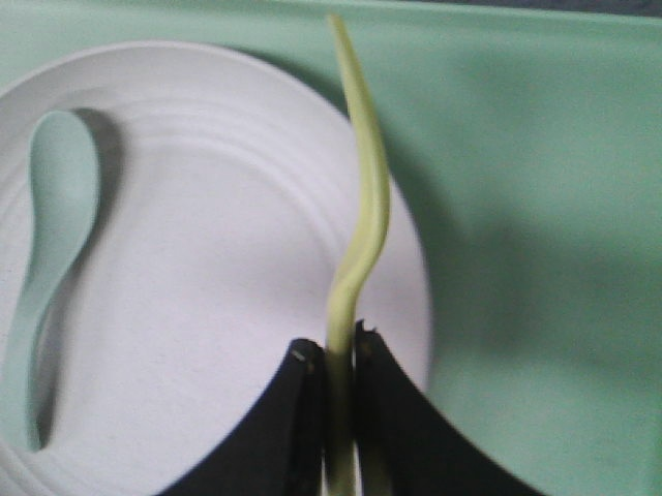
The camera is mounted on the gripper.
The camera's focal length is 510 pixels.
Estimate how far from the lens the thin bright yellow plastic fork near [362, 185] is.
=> approx. 0.135 m
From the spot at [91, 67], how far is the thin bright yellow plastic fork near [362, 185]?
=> approx. 0.156 m
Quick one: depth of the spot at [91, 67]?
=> approx. 0.225 m
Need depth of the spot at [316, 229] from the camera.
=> approx. 0.214 m
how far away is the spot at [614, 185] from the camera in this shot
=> approx. 0.201 m
